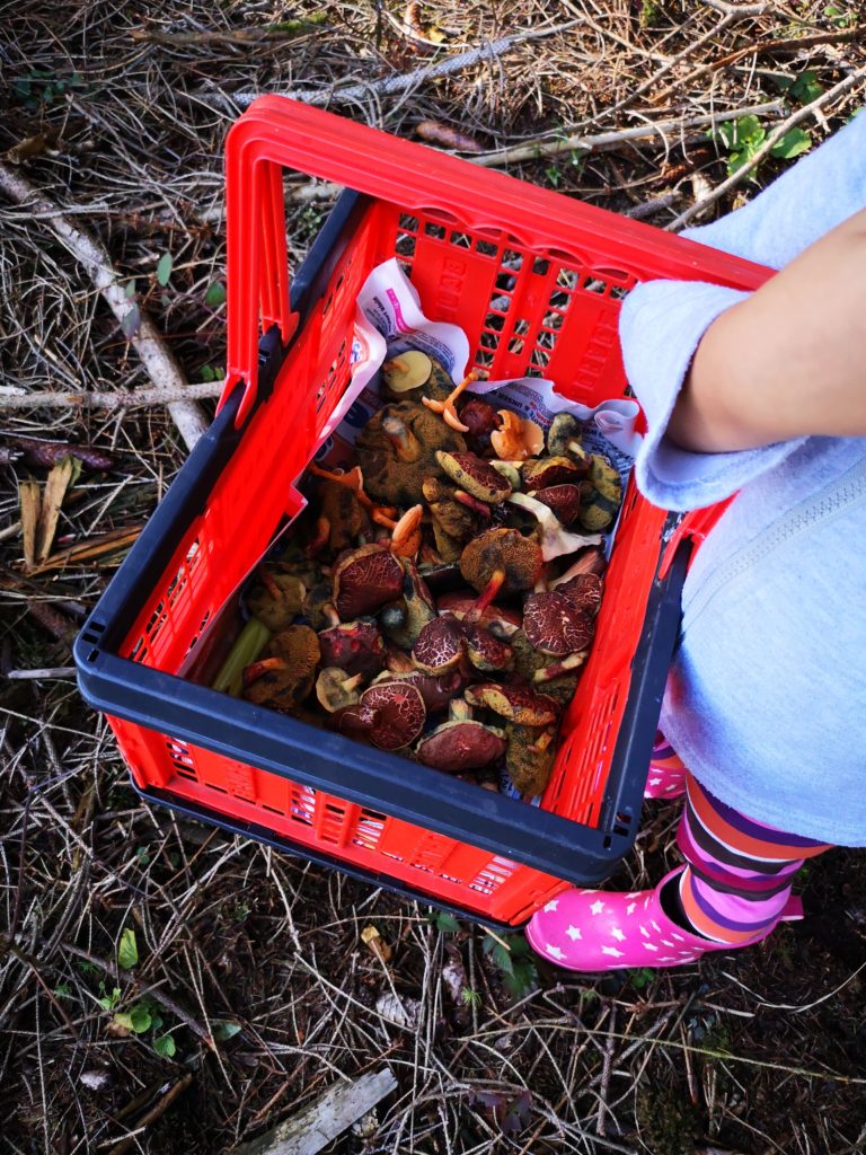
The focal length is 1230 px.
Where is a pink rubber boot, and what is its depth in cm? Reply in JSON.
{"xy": [624, 931], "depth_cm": 89.6}
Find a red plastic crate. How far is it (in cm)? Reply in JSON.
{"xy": [238, 508], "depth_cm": 80.0}
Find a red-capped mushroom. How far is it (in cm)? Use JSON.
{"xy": [386, 715], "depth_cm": 81.2}
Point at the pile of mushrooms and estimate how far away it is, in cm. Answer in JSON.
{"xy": [440, 583], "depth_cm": 90.9}
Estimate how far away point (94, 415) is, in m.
1.074
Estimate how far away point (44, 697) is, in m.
0.981
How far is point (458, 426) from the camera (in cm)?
92.0
